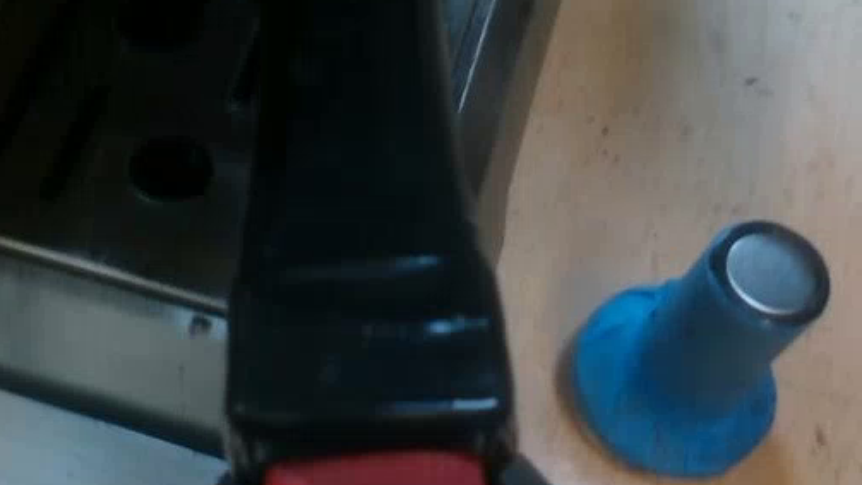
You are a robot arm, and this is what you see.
Prompt: How about the blue tamper located at column 691, row 364, does it exceed 30 mm across? Return JSON.
Response: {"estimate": true}

Prompt: Between the blue tamper located at column 691, row 364 and the pale tabletop located at column 725, row 57, what's closest to the camera? Return JSON.
Response: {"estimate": "blue tamper"}

